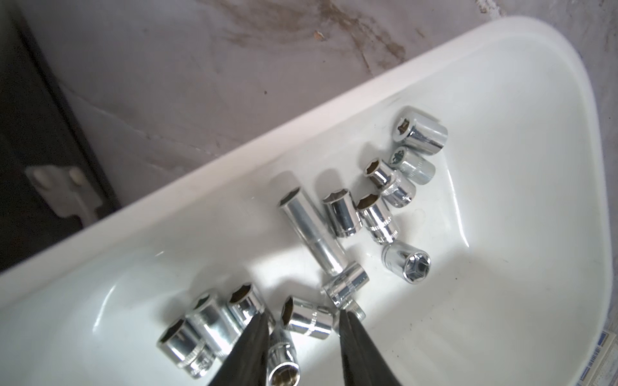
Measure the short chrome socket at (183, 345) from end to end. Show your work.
Actual size ≈ 2.7 cm
Endpoints: (167, 328), (207, 370)
Size in the image = √((207 − 167)² + (370 − 328)²) = 58 px
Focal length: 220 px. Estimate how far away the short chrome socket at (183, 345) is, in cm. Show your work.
Distance from the camera = focal length × actual size / size in the image = 220 × 2.7 / 58 = 10.2 cm
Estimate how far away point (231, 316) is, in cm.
10.9
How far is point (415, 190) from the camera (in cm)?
12.4
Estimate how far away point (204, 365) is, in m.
0.104
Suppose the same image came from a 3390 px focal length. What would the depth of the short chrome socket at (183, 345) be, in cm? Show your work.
Distance from the camera = focal length × actual size / size in the image = 3390 × 2.7 / 58 = 157.8 cm
